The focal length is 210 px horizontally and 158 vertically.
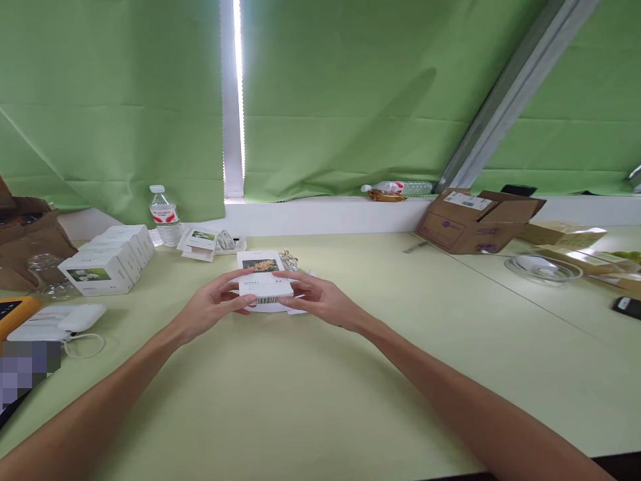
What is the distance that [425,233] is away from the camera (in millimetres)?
770

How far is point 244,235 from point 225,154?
301 millimetres

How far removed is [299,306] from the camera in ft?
0.98

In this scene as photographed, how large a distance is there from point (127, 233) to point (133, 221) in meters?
0.08

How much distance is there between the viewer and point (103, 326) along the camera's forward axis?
27.2 cm

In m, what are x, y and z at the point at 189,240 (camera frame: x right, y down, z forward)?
(-0.334, 0.001, 0.468)

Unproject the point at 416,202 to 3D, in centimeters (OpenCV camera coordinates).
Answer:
(27.1, -15.1, 72.5)

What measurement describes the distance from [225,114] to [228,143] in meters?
0.08

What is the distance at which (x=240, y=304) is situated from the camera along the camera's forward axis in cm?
26.6

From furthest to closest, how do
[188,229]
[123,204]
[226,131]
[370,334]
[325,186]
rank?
[325,186]
[188,229]
[226,131]
[123,204]
[370,334]

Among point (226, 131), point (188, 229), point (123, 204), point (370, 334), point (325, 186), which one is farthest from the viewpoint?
point (325, 186)

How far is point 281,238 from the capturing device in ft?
2.08

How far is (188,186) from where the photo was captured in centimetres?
45.9

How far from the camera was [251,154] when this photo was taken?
1.850 ft

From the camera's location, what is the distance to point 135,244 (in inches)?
14.99

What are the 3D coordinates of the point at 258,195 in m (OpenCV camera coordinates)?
(-0.195, -0.188, 0.623)

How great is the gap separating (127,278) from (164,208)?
23.5 cm

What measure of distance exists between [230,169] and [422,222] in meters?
0.64

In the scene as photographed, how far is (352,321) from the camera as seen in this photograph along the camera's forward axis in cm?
29.3

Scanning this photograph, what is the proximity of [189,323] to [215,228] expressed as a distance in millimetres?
397

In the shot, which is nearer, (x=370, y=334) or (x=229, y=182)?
(x=370, y=334)
